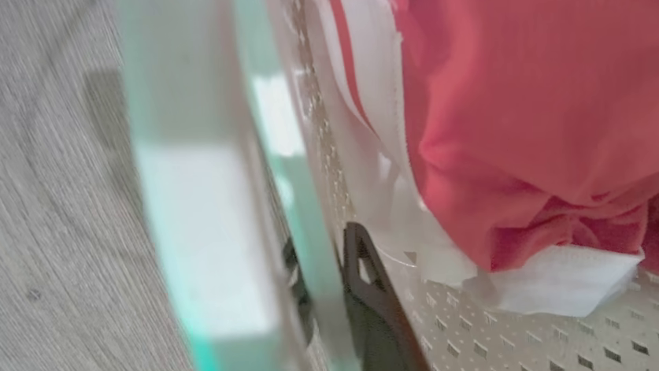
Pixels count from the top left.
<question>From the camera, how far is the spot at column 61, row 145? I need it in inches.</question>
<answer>About 9.7 inches.</answer>
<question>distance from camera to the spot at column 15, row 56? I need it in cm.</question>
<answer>About 22.7 centimeters.</answer>
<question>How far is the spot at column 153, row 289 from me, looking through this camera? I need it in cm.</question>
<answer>About 28.6 centimeters.</answer>
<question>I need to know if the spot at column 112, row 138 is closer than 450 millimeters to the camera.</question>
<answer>Yes.</answer>
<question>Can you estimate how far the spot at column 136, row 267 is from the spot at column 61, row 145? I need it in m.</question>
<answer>About 0.095 meters.</answer>
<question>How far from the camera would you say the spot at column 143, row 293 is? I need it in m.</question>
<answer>About 0.285 meters.</answer>
